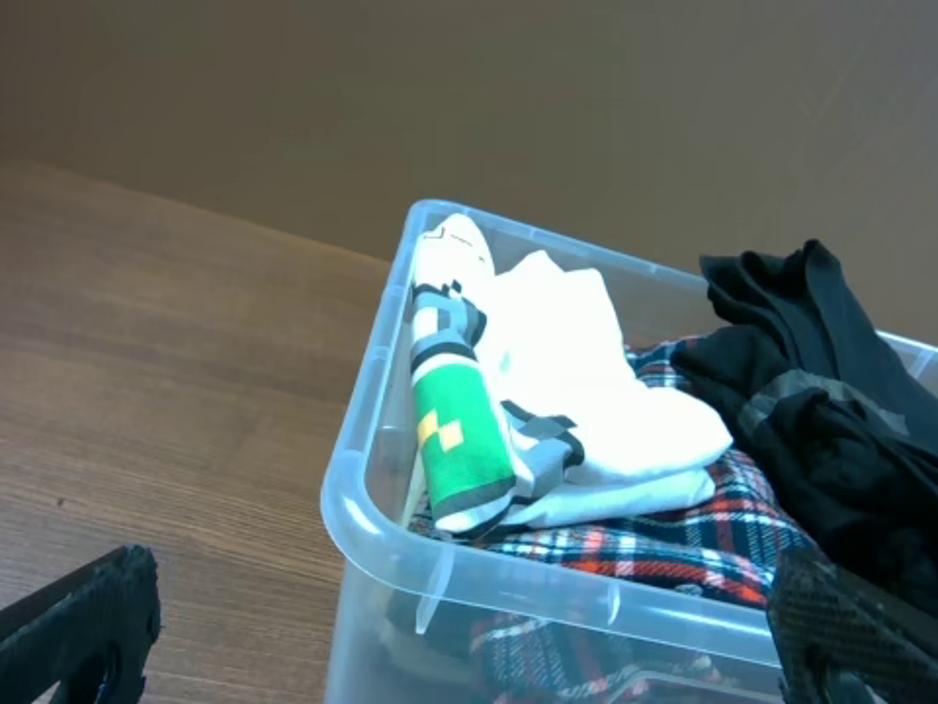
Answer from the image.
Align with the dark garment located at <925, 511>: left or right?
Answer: Right.
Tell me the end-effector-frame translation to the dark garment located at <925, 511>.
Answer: Right: 6.7 in / down: 3.2 in / forward: 4.4 in.
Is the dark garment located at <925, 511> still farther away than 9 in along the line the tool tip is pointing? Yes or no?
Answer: No.
